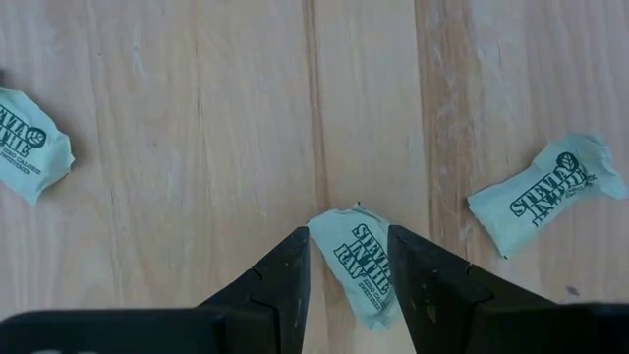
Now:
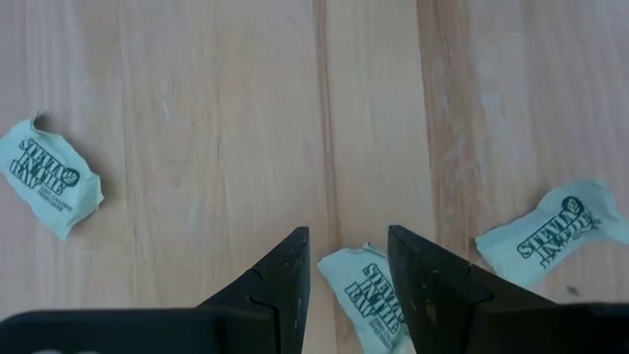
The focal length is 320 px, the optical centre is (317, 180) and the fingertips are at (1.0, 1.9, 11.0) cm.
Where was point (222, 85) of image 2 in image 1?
[200, 35]
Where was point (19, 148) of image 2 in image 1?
out of view
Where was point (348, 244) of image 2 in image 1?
[337, 204]
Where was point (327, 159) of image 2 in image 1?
[315, 117]
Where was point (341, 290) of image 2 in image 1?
[330, 252]
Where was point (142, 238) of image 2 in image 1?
[119, 202]
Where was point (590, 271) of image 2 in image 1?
[581, 229]
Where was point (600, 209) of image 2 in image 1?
[594, 165]
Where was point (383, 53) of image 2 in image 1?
out of view
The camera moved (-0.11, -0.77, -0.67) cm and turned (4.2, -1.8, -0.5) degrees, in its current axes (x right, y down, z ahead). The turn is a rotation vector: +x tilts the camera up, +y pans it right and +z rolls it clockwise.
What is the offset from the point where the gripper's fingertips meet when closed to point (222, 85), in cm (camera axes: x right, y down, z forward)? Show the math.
Same point in image 1: (200, 35)
Lens distortion: small
Without the rotation = (200, 35) rotated by (-4.2, 1.8, 0.5) degrees = (216, 63)
Disparity in y = 63 - 85 = -22 px
Pixels from centre = 63 - 180 = -117 px
Depth = (focal length * move down - pixels from centre * move ahead) / disparity = (320 * (-0.77) - (-117) * (-0.67)) / (-22) = (-246.4 - 78.39) / (-22) = -324.79 / (-22) = 14.8 cm
Right of the camera = (x - centre x) * depth / focal length = (222 - 317) * 14.8 / 320 = -4.4 cm
Down from the camera = (y - centre y) * depth / focal length = (85 - 180) * 14.8 / 320 = -4.4 cm
From the fingertips = (right, down, depth) - fingertips = (-4.4, -4.4, 14.8) - (1.0, 1.9, 11.0) = (-5.4, -6.3, 3.8) cm
Between the fingers? no
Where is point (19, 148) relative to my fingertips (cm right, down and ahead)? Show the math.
Same point in image 1: out of view, so can't triangulate
Depth by eye ≈ 14.4 cm
Right of the camera ≈ -13.6 cm
Down from the camera ≈ -1.5 cm
From the fingertips = (right, down, depth) - fingertips = (-13.6, -1.5, 14.4) - (1.0, 1.9, 11.0) = (-14.6, -3.4, 3.4) cm
Between the fingers? no
